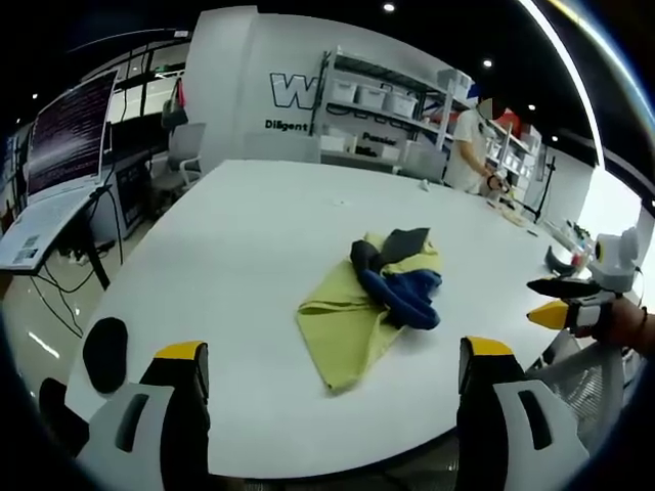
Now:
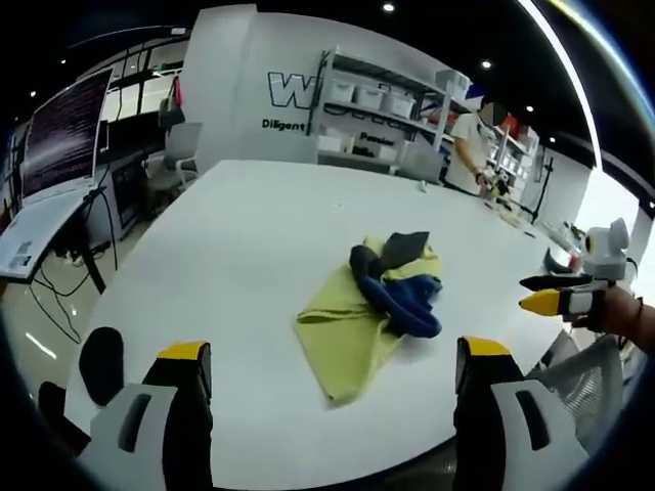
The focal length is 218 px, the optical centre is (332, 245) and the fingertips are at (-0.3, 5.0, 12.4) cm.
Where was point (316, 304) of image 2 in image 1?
[318, 296]
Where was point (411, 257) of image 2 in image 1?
[411, 252]
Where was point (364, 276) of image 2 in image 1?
[365, 270]
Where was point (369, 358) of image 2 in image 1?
[368, 348]
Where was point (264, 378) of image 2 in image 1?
[264, 368]
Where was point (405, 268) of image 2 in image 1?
[405, 262]
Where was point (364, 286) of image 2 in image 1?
[365, 280]
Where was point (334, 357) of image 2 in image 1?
[333, 347]
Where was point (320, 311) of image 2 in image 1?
[321, 303]
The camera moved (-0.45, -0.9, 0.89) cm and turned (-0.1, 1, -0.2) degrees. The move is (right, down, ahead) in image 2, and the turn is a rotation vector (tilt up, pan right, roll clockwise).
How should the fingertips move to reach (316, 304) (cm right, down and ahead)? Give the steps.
In image 1: (318, 296)
Lens distortion: small
Without the rotation = (318, 296) rotated by (0.1, -1, 0.2) degrees = (314, 296)
Shift in y = 296 − 304 = -8 px, too small to triangulate
Estimated depth ≈ 28.1 cm
Right of the camera ≈ -2.1 cm
Down from the camera ≈ 7.8 cm
From the fingertips = (right, down, depth) − fingertips = (-2.1, 7.8, 28.1) − (-0.3, 5.0, 12.4) = (-1.8, 2.8, 15.7) cm
Between the fingers? no
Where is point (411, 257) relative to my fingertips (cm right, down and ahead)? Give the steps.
In image 1: (411, 252)
Lens distortion: small
Without the rotation = (411, 252) rotated by (0.1, -1, 0.2) degrees = (407, 252)
Shift in y = 252 − 257 = -5 px, too small to triangulate
Estimated depth ≈ 35.0 cm
Right of the camera ≈ 13.4 cm
Down from the camera ≈ 2.0 cm
From the fingertips = (right, down, depth) − fingertips = (13.4, 2.0, 35.0) − (-0.3, 5.0, 12.4) = (13.7, -3.0, 22.6) cm
Between the fingers? no
